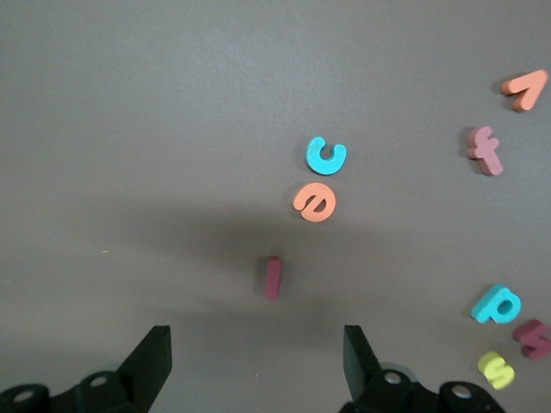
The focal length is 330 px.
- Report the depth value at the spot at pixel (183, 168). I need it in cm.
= 20.8
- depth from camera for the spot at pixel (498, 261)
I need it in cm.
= 23.5
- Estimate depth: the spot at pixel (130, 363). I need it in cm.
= 11.9
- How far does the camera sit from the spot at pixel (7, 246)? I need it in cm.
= 20.9
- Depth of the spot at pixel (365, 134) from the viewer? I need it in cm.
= 21.3
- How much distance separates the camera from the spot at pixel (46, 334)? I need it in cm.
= 22.1
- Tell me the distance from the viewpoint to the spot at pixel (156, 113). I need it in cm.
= 20.2
